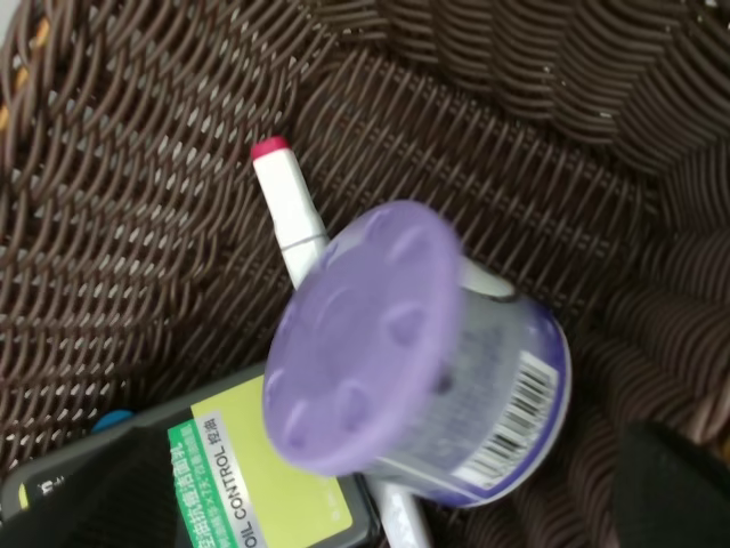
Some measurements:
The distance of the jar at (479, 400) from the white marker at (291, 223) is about 10.0 cm.
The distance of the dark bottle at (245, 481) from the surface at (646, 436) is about 11.2 cm.
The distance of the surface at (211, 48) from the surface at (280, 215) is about 5.3 cm.
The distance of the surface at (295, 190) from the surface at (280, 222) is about 1.1 cm.
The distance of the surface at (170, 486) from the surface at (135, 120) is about 10.7 cm.
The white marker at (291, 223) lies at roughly 21.8 cm from the camera.
